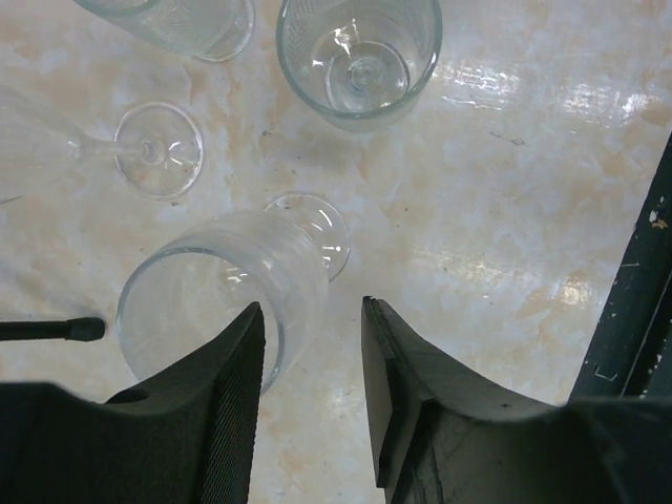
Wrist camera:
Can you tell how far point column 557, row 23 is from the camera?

27.6 cm

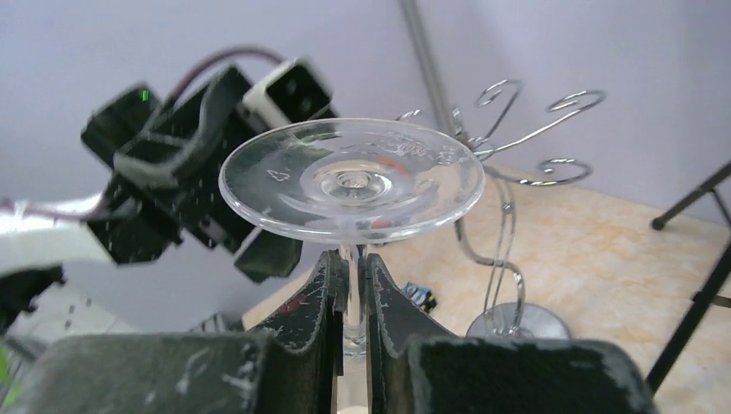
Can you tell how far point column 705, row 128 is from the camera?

51.6 cm

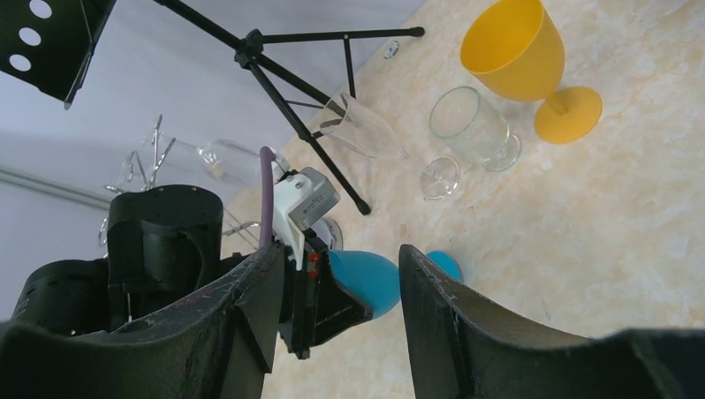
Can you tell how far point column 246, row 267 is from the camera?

11.5 cm

